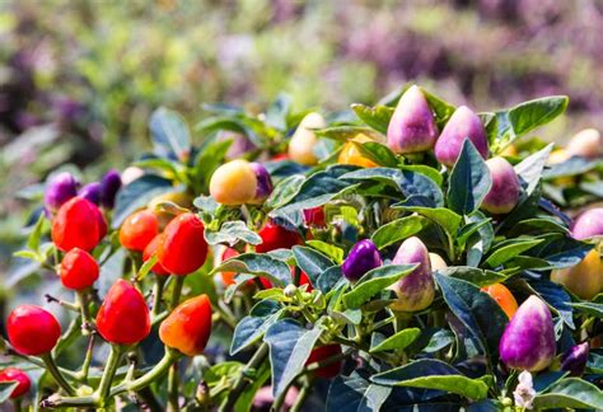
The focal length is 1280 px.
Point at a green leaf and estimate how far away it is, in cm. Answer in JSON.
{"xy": [433, 379], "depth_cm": 40.1}
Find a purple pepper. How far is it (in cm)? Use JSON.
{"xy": [529, 337], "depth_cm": 41.6}
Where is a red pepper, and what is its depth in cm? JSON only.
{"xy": [183, 246], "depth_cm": 47.1}
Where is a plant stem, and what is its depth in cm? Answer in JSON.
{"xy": [108, 373], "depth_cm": 46.0}
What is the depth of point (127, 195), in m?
0.582
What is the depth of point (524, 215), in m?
0.484
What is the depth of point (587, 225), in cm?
48.7
